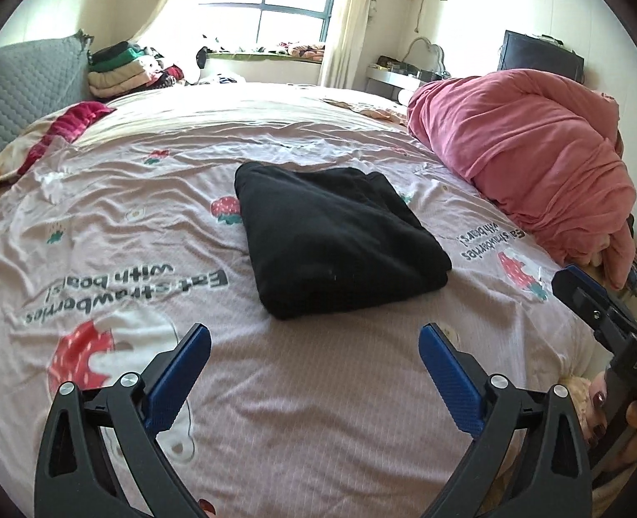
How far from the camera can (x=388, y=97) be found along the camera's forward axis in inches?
104.29

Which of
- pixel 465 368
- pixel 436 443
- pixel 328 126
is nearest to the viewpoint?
pixel 465 368

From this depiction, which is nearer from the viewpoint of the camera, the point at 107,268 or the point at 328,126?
the point at 107,268

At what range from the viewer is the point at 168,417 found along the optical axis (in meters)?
0.064

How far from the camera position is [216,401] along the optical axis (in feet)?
0.510

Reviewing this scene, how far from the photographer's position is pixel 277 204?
0.256 metres

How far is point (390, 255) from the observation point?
0.235 m

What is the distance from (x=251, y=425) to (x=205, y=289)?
141mm

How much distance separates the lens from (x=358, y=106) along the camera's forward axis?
999mm

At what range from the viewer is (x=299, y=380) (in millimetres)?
181

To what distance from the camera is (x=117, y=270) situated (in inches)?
8.91

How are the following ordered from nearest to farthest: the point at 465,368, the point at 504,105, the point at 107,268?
the point at 465,368 → the point at 107,268 → the point at 504,105

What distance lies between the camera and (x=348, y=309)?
23.2cm

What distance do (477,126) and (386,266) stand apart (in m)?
0.527

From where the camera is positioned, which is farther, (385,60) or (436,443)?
(385,60)

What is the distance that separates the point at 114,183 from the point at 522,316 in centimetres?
63.9

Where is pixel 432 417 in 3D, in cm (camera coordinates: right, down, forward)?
(9.3, 12.9, 16.5)

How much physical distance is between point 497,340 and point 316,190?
283mm

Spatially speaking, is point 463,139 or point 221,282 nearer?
point 221,282

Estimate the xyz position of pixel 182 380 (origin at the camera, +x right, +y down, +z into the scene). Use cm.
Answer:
(-5.1, 4.6, 8.0)

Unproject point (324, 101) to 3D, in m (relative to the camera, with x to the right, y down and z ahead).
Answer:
(0.034, -0.749, 1.067)

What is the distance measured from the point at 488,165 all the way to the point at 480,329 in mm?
434

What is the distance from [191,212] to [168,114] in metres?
0.681
